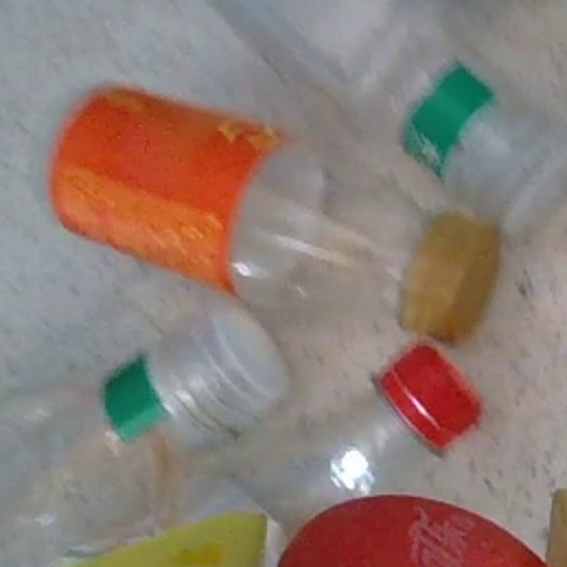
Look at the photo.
How wide is the red cap @ (419, 382) where the fingers would close on it? [metres]
=> 0.020 meters
What size is the red cap @ (419, 382) along its longest edge? [metres]
=> 0.029 meters
Give the depth of the red cap @ (419, 382) relative to the camera. [metres]
=> 0.241 meters
